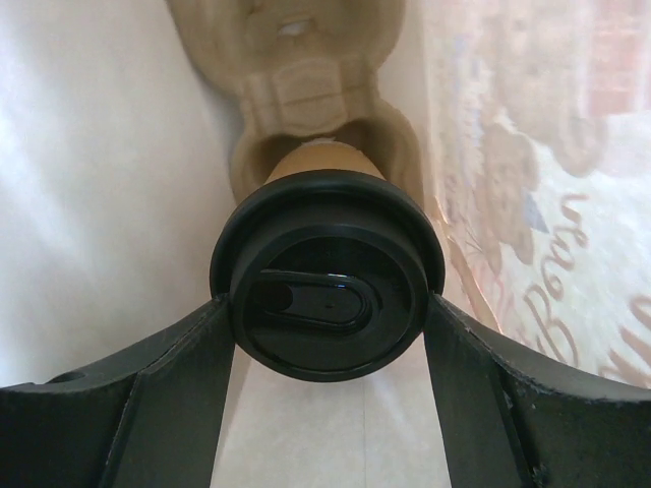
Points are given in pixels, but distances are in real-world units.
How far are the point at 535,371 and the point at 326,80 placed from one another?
7.50 inches

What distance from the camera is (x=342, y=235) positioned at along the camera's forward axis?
0.123 metres

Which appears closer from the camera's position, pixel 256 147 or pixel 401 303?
pixel 401 303

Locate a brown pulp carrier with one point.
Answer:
[305, 81]

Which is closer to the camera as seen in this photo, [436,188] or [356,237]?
[356,237]

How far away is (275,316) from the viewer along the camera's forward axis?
14.2cm

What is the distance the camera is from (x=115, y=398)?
6.2cm

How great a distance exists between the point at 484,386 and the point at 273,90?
0.193m

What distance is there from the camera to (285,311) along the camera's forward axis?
0.142 m

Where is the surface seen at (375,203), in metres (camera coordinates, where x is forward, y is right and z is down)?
(0.132, 0.014, -0.015)

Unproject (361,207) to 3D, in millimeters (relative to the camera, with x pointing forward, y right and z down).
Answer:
(130, 9, -14)

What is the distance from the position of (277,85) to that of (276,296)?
135mm

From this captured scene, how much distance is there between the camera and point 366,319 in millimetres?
143

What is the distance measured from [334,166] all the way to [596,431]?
0.409 ft

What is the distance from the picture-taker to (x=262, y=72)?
21.6cm

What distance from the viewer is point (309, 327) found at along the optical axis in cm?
14.4

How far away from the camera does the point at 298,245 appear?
0.128 metres

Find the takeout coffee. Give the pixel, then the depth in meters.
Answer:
(326, 300), 0.139 meters

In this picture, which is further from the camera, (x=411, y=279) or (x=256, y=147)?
(x=256, y=147)
